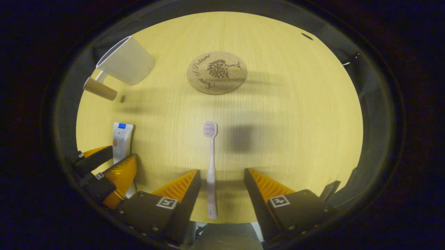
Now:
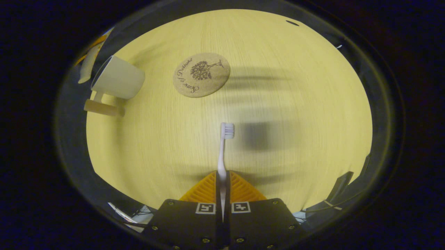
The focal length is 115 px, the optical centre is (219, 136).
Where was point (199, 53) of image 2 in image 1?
[218, 51]
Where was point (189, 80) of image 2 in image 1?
[205, 75]
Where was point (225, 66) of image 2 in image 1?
[243, 69]
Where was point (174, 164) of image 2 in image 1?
[175, 160]
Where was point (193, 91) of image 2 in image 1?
[208, 87]
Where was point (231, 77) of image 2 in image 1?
[247, 81]
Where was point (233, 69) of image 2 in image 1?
[250, 73]
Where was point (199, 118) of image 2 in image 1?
[210, 116]
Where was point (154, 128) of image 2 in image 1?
[158, 120]
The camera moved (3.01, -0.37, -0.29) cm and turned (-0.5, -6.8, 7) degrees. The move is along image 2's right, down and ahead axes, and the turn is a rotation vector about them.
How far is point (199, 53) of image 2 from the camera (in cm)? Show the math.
In image 1: (218, 51)
Lens distortion: too large to triangulate
Depth by eye ≈ 15.3 cm
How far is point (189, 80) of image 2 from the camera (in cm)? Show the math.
In image 1: (205, 75)
Lens distortion: too large to triangulate
Depth by eye ≈ 15.1 cm
